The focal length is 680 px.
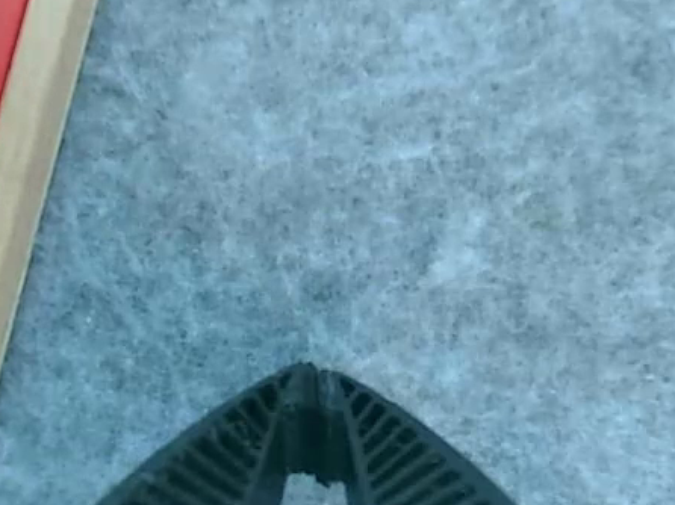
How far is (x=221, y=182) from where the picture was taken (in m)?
0.142

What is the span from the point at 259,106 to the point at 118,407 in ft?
0.220

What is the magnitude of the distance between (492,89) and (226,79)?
0.056 meters

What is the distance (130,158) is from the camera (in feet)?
0.474

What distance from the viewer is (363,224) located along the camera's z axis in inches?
5.41

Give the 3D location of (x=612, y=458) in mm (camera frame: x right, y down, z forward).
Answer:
(52, 39, 127)

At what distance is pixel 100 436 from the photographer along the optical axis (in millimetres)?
136

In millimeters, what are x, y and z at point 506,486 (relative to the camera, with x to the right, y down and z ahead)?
(32, 44, 129)

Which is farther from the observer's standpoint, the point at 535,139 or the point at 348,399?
the point at 535,139

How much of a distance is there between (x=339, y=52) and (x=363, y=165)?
25 mm

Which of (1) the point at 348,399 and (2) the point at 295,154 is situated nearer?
(1) the point at 348,399

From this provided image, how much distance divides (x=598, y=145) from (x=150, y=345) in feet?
0.322

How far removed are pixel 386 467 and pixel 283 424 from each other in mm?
21

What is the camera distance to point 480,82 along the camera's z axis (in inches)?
5.50

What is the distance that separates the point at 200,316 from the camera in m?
0.138

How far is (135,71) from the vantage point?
148mm

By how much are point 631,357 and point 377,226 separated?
5.5 cm

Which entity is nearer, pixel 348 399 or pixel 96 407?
pixel 348 399

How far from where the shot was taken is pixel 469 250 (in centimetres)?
13.5

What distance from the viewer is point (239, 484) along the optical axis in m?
0.095

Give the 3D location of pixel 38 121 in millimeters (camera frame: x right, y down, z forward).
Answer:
(-60, -26, 140)
